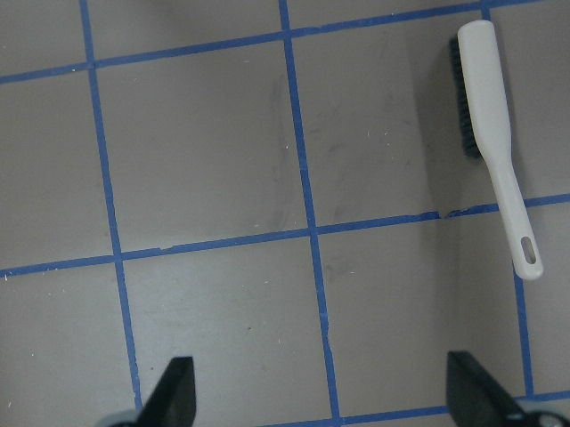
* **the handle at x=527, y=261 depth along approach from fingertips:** 254 millimeters
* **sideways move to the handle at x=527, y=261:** right by 226 millimeters
